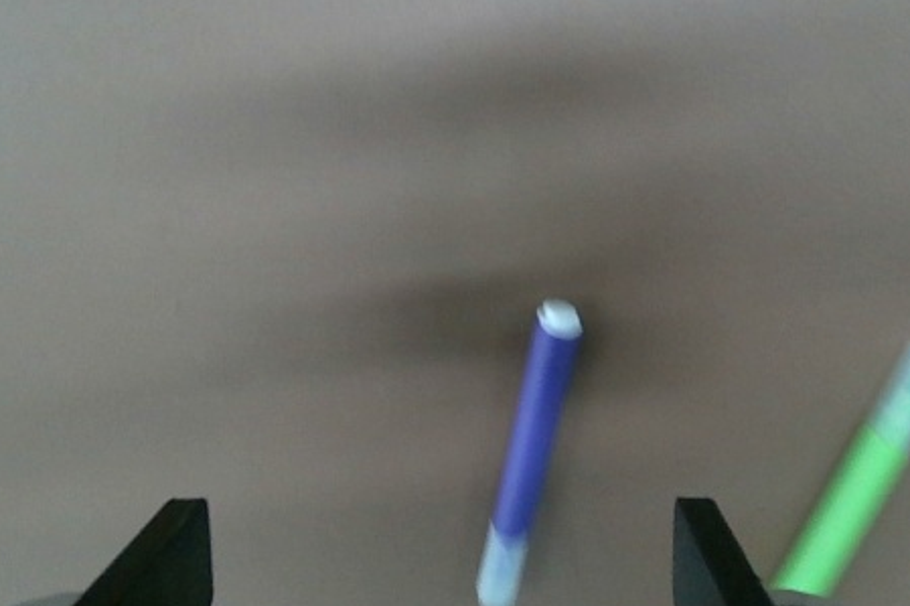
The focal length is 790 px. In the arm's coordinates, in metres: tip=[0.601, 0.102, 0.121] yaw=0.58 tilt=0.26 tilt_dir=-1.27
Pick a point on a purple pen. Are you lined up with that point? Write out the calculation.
Purple pen: at (529, 455)
Where the gripper would land: (487, 279)
Error right in the image: about 0.015 m
Error up in the image: about -0.070 m
Image right, in the arm's axes = (cos(yaw), sin(yaw)) = (cos(0.58), sin(0.58)) = (0.836, 0.548)
Image up, in the arm's axes = (-sin(yaw), cos(yaw)) = (-0.548, 0.836)
Move = error right * image right + error up * image up = 0.015 * (0.836, 0.548) + (-0.070) * (-0.548, 0.836) = (0.051, -0.050) m
Target = tip + move = (0.601, 0.102) + (0.051, -0.050) = (0.652, 0.052) m
Length of the move = sqrt(0.051^2 + (-0.050)^2) = 0.071 m
Lined up (within 0.02 m)? 0.071 >= 0.02, so no
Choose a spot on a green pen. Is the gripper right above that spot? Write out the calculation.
Green pen: at (864, 495)
Where the gripper would land: (487, 279)
Error right in the image: about 0.139 m
Error up in the image: about -0.082 m
Image right, in the arm's axes = (cos(yaw), sin(yaw)) = (cos(0.58), sin(0.58)) = (0.836, 0.548)
Image up, in the arm's axes = (-sin(yaw), cos(yaw)) = (-0.548, 0.836)
Move = error right * image right + error up * image up = 0.139 * (0.836, 0.548) + (-0.082) * (-0.548, 0.836) = (0.161, 0.008) m
Target = tip + move = (0.601, 0.102) + (0.161, 0.008) = (0.762, 0.110) m
Length of the move = sqrt(0.161^2 + 0.008^2) = 0.161 m
Lined up (within 0.02 m)? 0.161 >= 0.02, so no
